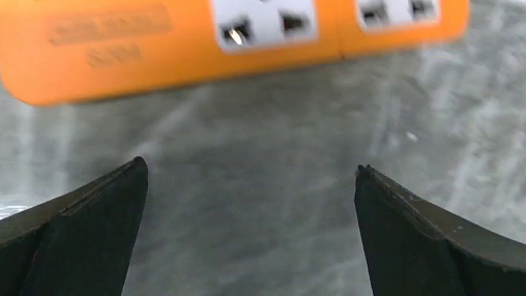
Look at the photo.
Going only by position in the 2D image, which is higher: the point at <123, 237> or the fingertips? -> The fingertips
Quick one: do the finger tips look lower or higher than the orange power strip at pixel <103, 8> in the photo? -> Lower
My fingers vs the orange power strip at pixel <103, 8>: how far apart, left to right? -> Left 41 millimeters
